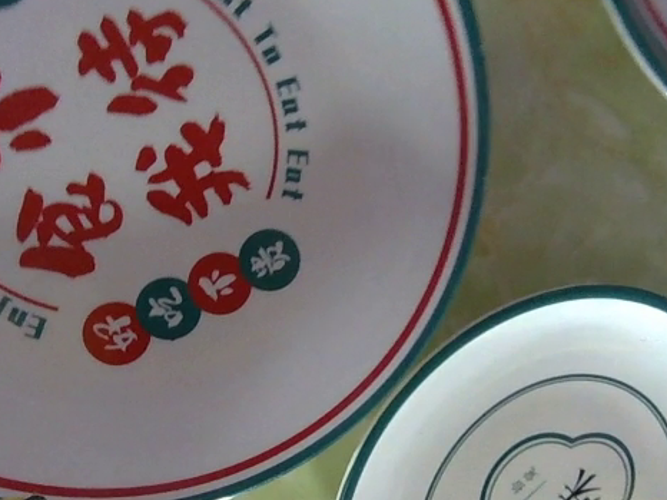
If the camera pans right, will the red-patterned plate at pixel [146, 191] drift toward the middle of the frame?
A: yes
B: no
B
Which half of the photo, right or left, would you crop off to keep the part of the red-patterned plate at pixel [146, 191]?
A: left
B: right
B
